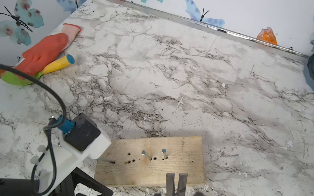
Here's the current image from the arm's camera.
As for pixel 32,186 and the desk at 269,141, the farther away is the desk at 269,141.
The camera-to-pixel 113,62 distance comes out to 49.5 cm.
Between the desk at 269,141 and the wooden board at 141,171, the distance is 26.0 cm.
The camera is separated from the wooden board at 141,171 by 29.4 cm.
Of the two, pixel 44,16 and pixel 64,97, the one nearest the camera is pixel 64,97.
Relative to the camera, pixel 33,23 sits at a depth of 61.8 cm.
